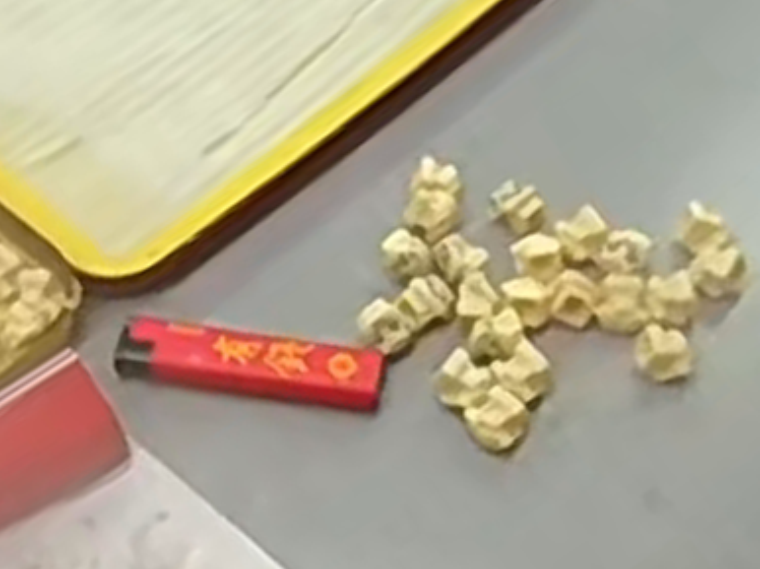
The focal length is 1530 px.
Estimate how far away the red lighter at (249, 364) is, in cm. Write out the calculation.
Edges: (116, 345), (384, 383)
Actual span: about 8.0 cm
Span in pixels = sqrt((384 - 116)^2 + (383 - 345)^2) = 271 px
Distance from the camera = focal length * actual span / span in pixels = 1530 * 8.0 / 271 = 45.2 cm
